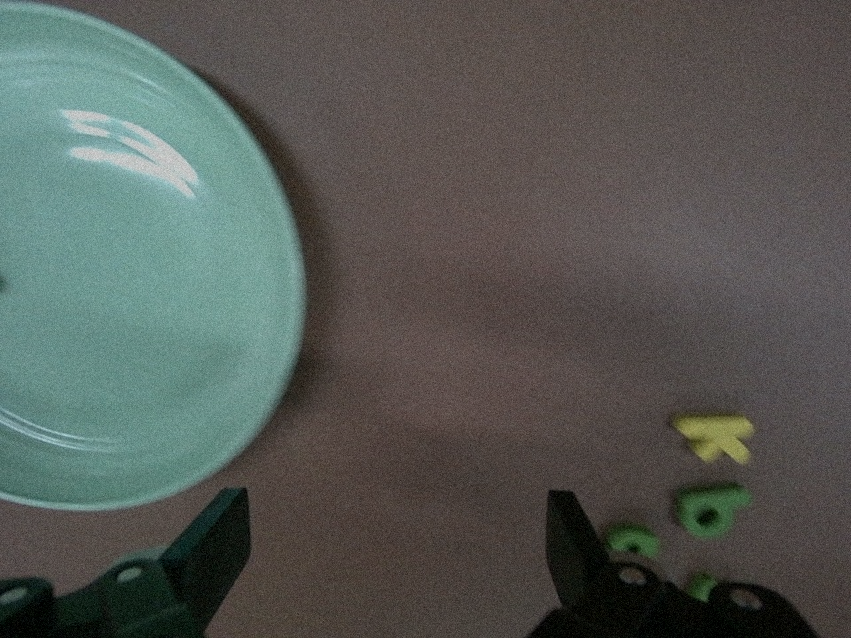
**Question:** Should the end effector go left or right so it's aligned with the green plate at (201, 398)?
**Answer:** left

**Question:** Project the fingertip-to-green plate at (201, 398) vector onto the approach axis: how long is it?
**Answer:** 6.9 cm

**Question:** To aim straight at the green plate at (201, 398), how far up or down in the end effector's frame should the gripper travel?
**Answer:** 2.3 cm up

